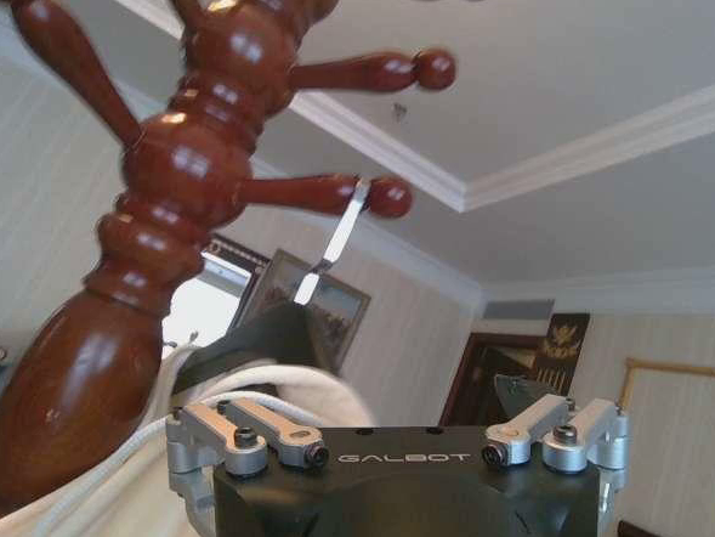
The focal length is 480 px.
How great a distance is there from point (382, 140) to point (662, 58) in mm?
1413

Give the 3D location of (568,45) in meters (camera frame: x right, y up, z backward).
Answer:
(0.728, 0.768, -1.640)

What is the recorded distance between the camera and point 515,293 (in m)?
3.671

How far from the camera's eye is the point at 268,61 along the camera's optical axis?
0.326 meters

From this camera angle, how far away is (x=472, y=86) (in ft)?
6.629

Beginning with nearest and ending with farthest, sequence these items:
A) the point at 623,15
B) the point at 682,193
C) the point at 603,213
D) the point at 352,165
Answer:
the point at 623,15, the point at 682,193, the point at 603,213, the point at 352,165

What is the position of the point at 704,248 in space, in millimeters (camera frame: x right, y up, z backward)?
(1672, 97, -2264)

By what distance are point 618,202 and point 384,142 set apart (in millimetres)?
1231

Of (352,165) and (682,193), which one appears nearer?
(682,193)

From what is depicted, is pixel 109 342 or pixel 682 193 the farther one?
pixel 682 193

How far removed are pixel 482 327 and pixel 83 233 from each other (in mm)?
2940

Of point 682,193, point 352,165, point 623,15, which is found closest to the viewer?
point 623,15

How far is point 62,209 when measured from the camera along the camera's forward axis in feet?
9.576

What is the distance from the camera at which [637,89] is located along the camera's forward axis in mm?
1698

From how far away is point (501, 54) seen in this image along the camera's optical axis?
179.5 centimetres

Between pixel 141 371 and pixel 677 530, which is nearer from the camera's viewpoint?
pixel 141 371

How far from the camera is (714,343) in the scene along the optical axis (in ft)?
7.370

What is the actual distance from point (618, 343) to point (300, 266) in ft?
6.887

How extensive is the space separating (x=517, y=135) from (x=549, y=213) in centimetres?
52.5

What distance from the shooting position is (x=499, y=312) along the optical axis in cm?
375.7

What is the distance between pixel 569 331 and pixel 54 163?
11.033ft

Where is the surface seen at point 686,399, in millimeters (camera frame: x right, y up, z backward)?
(1572, -624, -2236)

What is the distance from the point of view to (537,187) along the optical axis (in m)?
2.322
